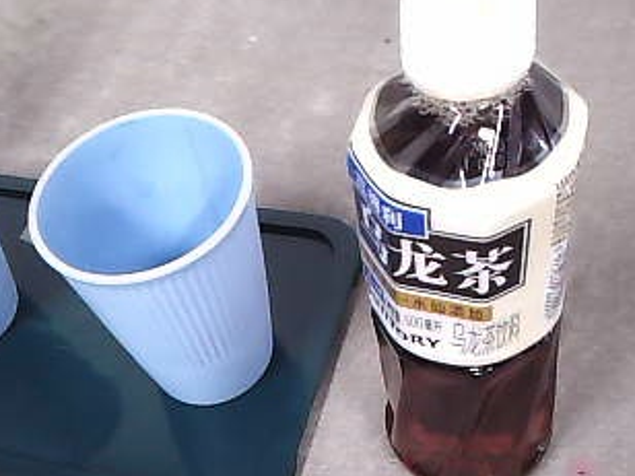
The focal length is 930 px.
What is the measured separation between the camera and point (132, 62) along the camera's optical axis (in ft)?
1.80

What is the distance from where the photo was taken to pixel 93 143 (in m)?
0.36

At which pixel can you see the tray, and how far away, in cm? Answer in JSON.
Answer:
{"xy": [64, 417], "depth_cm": 39.9}

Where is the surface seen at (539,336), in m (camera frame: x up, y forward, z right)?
(-0.030, 0.284, 0.067)

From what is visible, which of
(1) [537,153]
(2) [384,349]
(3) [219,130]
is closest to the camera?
(1) [537,153]

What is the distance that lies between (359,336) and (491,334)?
14.4 centimetres

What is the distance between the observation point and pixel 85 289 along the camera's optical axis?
12.60 inches

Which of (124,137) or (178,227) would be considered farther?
(178,227)

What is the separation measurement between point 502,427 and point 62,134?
12.27 inches

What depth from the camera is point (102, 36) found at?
569 mm

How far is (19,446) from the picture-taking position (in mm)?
393

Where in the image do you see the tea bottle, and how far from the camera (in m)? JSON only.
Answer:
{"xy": [469, 252], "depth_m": 0.241}

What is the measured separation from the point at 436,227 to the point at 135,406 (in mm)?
209

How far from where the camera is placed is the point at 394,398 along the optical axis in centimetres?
33.5

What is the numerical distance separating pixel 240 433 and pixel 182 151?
11.9cm

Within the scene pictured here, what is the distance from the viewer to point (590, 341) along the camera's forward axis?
39.4 cm

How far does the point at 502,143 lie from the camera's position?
23.0 centimetres

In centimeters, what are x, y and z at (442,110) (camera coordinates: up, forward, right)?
(3.1, 23.1, 3.0)

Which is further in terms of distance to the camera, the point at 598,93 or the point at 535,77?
the point at 598,93
